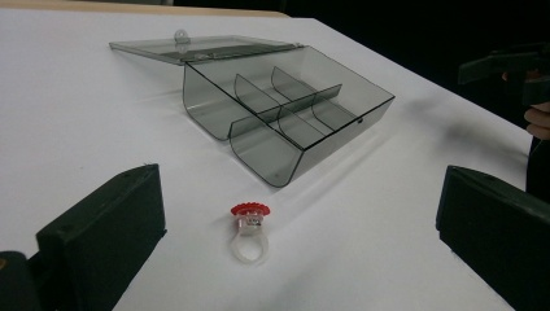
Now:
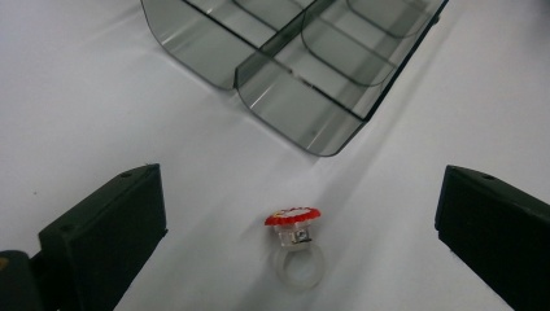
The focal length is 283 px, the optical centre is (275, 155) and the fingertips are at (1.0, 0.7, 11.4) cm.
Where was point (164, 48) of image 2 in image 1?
[188, 113]
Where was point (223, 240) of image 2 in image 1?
[198, 222]
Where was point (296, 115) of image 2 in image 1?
[266, 160]
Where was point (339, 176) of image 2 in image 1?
[290, 204]
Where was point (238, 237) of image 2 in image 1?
[209, 223]
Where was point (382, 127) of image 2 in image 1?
[326, 184]
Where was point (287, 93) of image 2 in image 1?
[264, 145]
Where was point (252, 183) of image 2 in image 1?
[226, 194]
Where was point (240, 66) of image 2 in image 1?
[236, 122]
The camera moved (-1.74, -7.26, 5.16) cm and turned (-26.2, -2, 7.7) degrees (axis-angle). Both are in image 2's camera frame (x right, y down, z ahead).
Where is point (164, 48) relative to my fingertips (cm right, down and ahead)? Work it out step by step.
Same point in image 1: (188, 113)
Lens distortion: small
With the camera's turn undone = (188, 113) rotated by (26.2, 2, -7.7) degrees = (168, -23)
Parallax in y = -23 − 48 = -71 px
Pixels from centre = -23 − 155 = -178 px
Depth = (focal length × move down − pixels from centre × move ahead) ÷ parallax = (283 × (-7.26) − (-178) × 5.16) ÷ (-71) = (-2054.58 − (-918.48)) ÷ (-71) = -1136.1 ÷ (-71) = 16.0 cm
Right of the camera = (x − centre x) × depth ÷ focal length = (164 − 275) × 16.0 ÷ 283 = -6.3 cm
Down from the camera = (y − centre y) × depth ÷ focal length = (48 − 155) × 16.0 ÷ 283 = -6.0 cm
From the fingertips = (right, down, depth) − fingertips = (-6.3, -6.0, 16.0) − (1.0, 0.7, 11.4) = (-7.3, -6.7, 4.6) cm
Between the fingers? no
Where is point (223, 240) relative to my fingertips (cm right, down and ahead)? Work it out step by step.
Same point in image 1: (198, 222)
Lens distortion: small
With the camera's turn undone = (198, 222) rotated by (26.2, 2, -7.7) degrees = (210, 100)
Parallax in y = 100 − 240 = -140 px
Pixels from centre = 100 − 155 = -55 px
Depth = (focal length × move down − pixels from centre × move ahead) ÷ parallax = (283 × (-7.26) − (-55) × 5.16) ÷ (-140) = (-2054.58 − (-283.8)) ÷ (-140) = -1770.78 ÷ (-140) = 12.6 cm
Right of the camera = (x − centre x) × depth ÷ focal length = (223 − 275) × 12.6 ÷ 283 = -2.3 cm
Down from the camera = (y − centre y) × depth ÷ focal length = (240 − 155) × 12.6 ÷ 283 = 3.8 cm
From the fingertips = (right, down, depth) − fingertips = (-2.3, 3.8, 12.6) − (1.0, 0.7, 11.4) = (-3.3, 3.1, 1.2) cm
Between the fingers? no
